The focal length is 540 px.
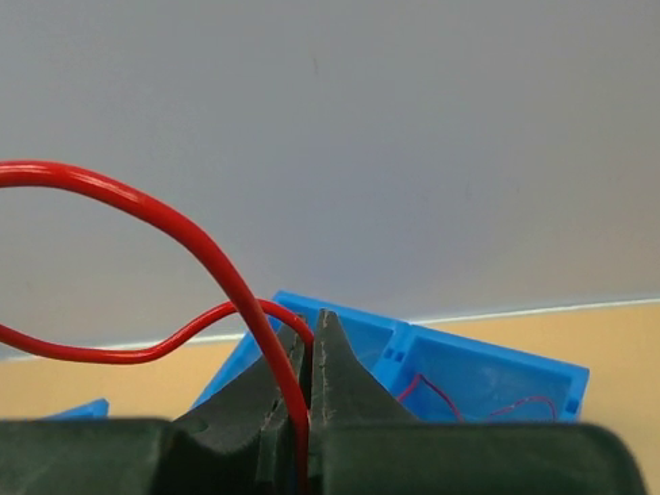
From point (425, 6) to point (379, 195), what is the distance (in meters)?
0.178

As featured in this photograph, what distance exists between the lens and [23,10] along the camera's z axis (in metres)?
0.425

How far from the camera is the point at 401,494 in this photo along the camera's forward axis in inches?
1.21

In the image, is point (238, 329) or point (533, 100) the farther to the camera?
point (238, 329)

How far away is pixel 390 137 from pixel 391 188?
5.6 cm

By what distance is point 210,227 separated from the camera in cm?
56.8

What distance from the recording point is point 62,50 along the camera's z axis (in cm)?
44.6

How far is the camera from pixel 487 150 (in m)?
0.463

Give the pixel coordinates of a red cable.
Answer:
[60, 185]

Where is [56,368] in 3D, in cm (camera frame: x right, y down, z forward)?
(-37.5, 16.6, 72.5)

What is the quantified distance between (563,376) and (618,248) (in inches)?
7.05

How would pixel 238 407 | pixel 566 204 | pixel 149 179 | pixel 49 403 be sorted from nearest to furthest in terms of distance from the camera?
pixel 238 407 < pixel 566 204 < pixel 149 179 < pixel 49 403

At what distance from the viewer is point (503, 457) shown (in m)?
0.032

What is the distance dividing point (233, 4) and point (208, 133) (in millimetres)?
121

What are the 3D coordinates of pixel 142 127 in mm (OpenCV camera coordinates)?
(-171, -109, 490)

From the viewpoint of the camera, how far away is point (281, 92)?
448mm

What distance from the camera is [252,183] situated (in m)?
0.520

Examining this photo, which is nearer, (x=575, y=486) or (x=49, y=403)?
(x=575, y=486)
